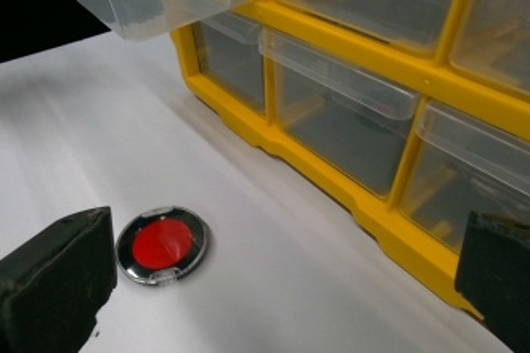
teleop here, will the disc fit between the pads at 1.1 inches open? Yes or no?
No
What's the range from the camera to the disc? Give it in inches. A rough figure will do.
It's roughly 9 inches from the lens.
